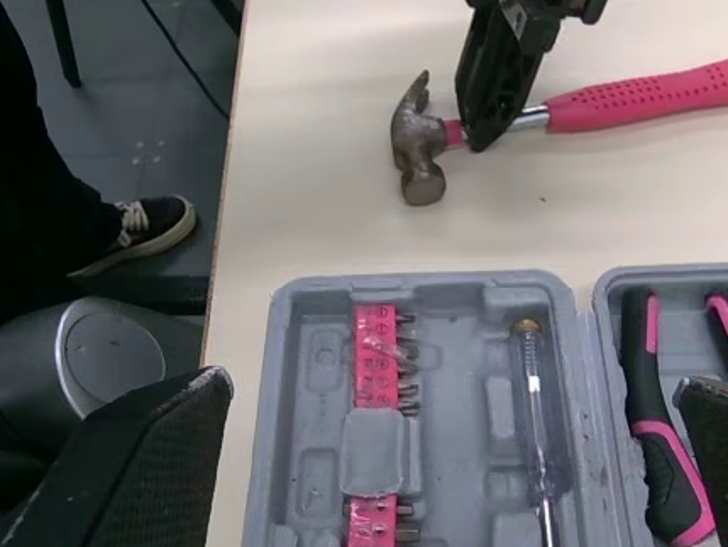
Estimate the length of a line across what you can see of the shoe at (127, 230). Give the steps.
Physical span ≈ 9.4 cm
Endpoints: (118, 203), (136, 258)
Span in the image = √((136 - 118)² + (258 - 203)²) = 58 px
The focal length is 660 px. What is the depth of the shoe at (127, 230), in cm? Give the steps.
Distance from the camera = focal length × physical span / span in the image = 660 × 9.4 / 58 = 107.0 cm
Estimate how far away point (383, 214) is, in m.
0.31
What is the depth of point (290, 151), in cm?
33.2
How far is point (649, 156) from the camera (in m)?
0.31
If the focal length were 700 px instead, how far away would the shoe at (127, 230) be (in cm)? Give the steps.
Distance from the camera = focal length × physical span / span in the image = 700 × 9.4 / 58 = 113.4 cm
